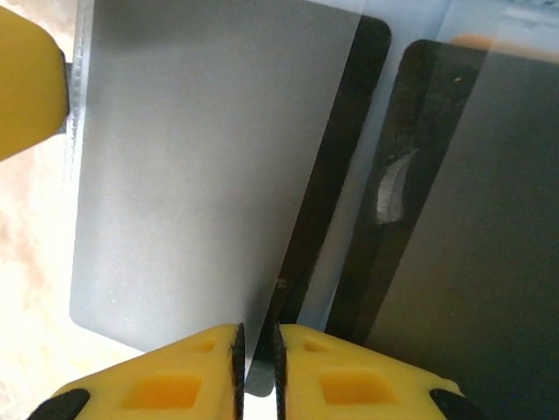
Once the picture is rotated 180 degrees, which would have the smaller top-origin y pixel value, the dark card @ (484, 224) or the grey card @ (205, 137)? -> the dark card
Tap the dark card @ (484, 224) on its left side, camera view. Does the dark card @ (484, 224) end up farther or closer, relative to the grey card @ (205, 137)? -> farther
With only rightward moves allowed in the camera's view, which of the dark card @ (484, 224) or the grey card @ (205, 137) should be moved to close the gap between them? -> the grey card
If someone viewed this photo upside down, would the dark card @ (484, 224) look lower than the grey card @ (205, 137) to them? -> no
